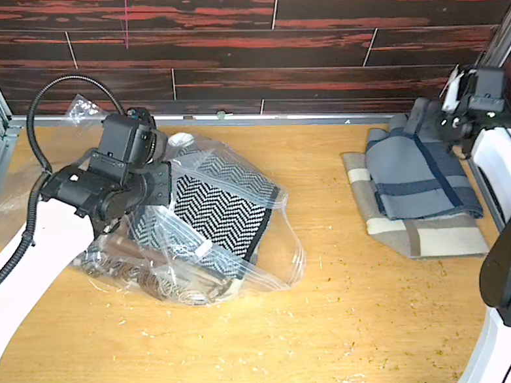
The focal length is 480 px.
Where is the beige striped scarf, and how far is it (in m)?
(453, 234), 0.966 m
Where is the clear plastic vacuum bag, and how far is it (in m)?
(225, 231), 0.880 m
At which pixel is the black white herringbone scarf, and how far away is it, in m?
(218, 213), 0.897 m
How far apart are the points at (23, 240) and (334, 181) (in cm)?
78.4
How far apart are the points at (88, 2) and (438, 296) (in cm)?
91.3
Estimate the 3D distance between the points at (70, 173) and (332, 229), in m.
0.65
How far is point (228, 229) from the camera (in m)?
0.88
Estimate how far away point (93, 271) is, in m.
0.92
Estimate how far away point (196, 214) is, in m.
0.90
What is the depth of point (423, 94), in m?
1.20
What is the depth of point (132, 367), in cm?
85.5
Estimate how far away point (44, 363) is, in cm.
85.5
